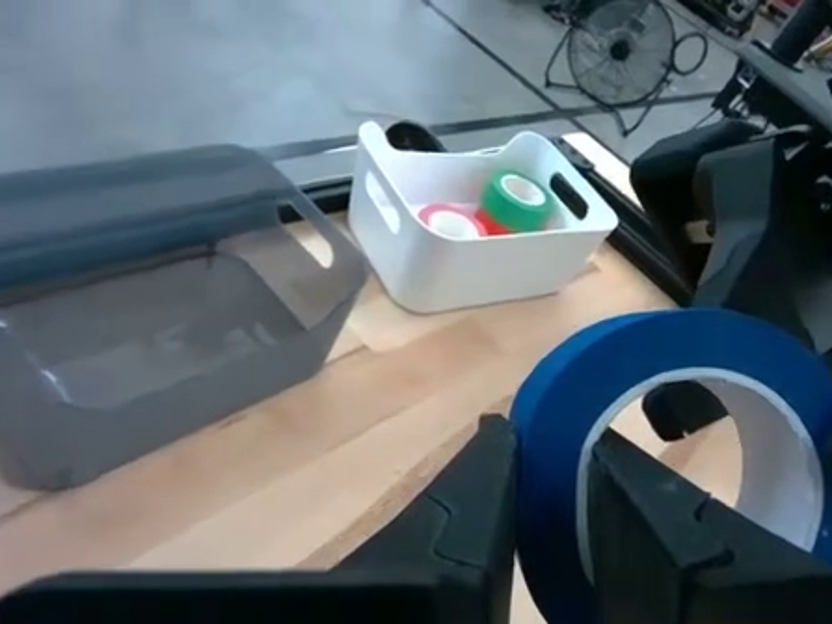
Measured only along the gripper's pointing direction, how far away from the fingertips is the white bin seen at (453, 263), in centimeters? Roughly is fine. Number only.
36
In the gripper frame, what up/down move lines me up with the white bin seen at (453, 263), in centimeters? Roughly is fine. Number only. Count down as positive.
5
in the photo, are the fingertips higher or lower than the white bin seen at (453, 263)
lower
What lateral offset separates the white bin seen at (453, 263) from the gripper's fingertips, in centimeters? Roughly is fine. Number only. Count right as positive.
-4
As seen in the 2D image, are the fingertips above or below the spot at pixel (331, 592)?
above
